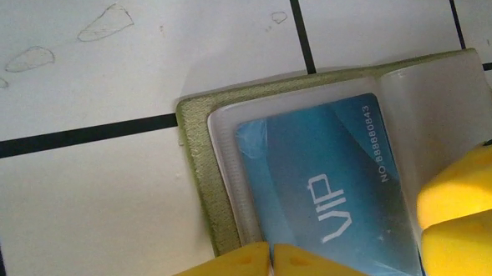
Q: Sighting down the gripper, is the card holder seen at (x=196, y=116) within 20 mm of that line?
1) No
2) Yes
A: 1
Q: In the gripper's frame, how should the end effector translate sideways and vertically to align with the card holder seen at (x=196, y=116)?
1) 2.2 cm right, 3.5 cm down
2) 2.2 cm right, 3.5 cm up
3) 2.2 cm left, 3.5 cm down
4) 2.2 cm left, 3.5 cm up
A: 4
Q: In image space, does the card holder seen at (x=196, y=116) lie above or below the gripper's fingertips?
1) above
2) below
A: 1
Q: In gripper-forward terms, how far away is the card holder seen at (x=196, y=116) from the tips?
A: 2.1 cm
